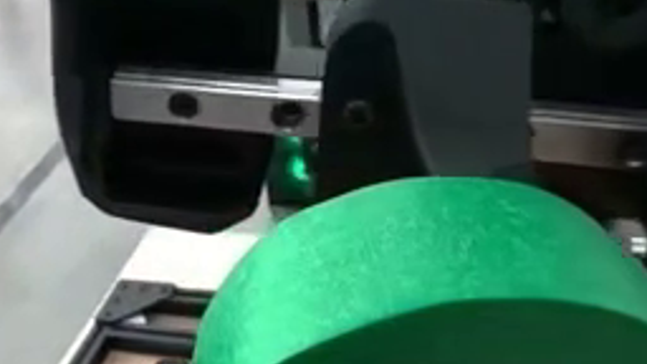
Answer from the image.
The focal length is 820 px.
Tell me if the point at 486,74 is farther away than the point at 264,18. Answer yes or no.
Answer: no
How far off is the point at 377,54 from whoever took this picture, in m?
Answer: 0.136
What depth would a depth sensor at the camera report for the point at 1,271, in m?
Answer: 2.402
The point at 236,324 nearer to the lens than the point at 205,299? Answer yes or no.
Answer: yes
